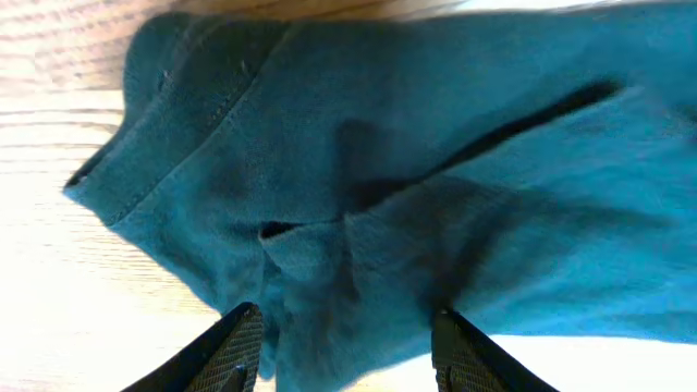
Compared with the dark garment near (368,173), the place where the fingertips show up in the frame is lower.
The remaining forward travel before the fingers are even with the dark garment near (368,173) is 3.0 cm.
